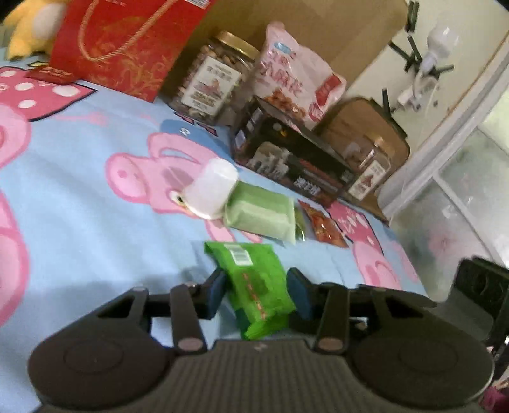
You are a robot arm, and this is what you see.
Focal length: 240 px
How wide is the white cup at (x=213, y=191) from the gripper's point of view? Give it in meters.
That'd be about 0.034m.
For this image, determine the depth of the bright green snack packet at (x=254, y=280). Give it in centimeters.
15.9cm, roughly.
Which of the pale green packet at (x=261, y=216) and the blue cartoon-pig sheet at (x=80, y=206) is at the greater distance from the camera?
Looks like the pale green packet.
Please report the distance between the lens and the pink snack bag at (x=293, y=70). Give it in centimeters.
About 38.0cm from the camera.
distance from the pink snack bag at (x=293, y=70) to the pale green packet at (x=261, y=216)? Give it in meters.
Just about 0.326m.
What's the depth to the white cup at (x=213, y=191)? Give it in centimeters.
Estimated at 19.3cm.
